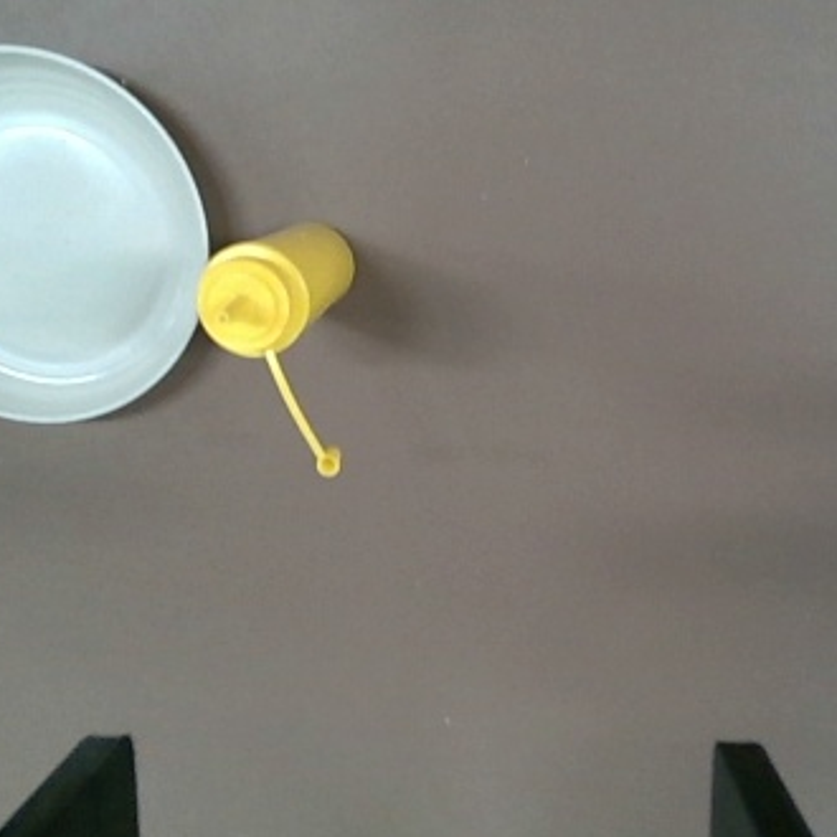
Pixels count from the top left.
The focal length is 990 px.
<question>What's the sideways correction so the jaws line up with the yellow squeeze bottle?</question>
<answer>8.0 centimeters left</answer>
<question>In the tool frame, what's the up/down move from the current aim to the yellow squeeze bottle?</question>
<answer>8.0 centimeters up</answer>
<question>How much more must the gripper move forward for its fingers to be level with the yellow squeeze bottle?</question>
<answer>around 24.9 centimeters</answer>
